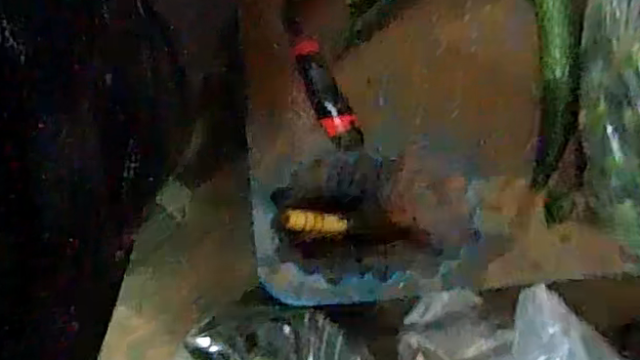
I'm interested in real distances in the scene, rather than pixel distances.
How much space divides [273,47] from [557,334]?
1.378ft

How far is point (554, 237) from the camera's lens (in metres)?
0.681

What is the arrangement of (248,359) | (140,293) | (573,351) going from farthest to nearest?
(140,293) → (248,359) → (573,351)

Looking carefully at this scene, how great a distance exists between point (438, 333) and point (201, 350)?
318mm

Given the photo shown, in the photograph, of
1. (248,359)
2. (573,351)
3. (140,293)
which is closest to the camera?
(573,351)

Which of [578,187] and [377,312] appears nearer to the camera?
[578,187]

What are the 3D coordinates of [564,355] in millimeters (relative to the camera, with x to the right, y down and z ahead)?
(226, 163, 562)

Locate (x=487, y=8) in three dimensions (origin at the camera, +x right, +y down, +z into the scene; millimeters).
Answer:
(203, -211, 709)

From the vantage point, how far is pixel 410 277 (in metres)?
0.655

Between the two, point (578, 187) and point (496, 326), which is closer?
point (578, 187)

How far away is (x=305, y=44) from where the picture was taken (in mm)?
674

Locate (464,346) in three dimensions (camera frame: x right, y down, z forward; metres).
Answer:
(0.186, 0.216, 0.774)

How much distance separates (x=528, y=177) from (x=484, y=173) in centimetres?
4.8

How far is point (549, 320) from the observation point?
0.568m

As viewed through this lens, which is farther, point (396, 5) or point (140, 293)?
point (140, 293)

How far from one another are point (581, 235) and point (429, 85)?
23.9 cm

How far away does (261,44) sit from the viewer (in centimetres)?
66.1

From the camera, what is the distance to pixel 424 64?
0.696 metres

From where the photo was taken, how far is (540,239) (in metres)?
0.685

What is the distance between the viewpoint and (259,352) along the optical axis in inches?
25.42

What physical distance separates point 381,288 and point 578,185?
254mm

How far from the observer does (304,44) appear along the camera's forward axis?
2.211 feet

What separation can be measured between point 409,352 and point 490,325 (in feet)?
0.370
